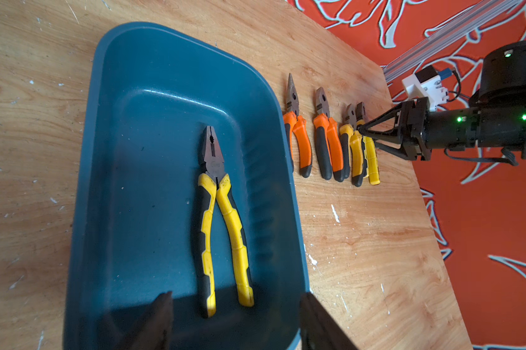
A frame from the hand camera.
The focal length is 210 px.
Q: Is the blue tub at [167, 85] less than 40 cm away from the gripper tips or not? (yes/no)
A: yes
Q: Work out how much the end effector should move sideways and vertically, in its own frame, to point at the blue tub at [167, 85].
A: 6.7 cm to the left, then 7.4 cm up
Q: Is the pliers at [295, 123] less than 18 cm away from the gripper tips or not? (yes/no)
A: no
